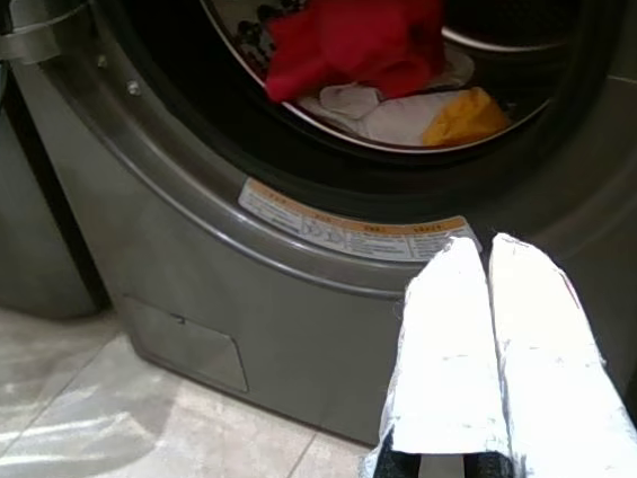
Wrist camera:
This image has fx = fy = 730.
The camera sees the clothes at pixel x=365, y=38 at a depth of 0.709 m.
The camera depth at the spot at x=23, y=303 is 1.082 m.
Measured from the camera, the spot at x=168, y=177 is 0.740 m away.
The spot at x=345, y=291 appears at a camera distance of 0.695 m.
Of the spot at x=360, y=170 and the spot at x=116, y=327, the one in front from the camera's view is the spot at x=360, y=170.
